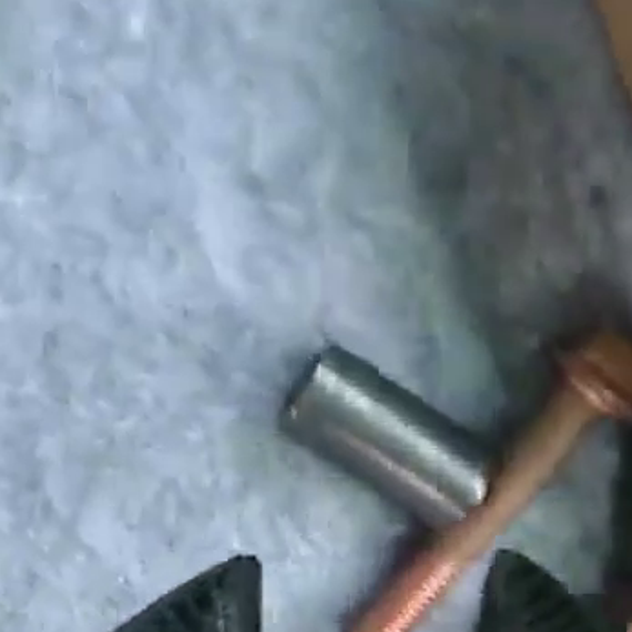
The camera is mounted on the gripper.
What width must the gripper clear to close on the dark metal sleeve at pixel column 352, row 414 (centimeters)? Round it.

2 centimetres

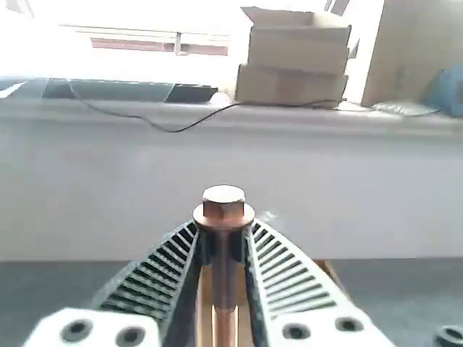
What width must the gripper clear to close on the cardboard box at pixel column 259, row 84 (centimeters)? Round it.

4 centimetres

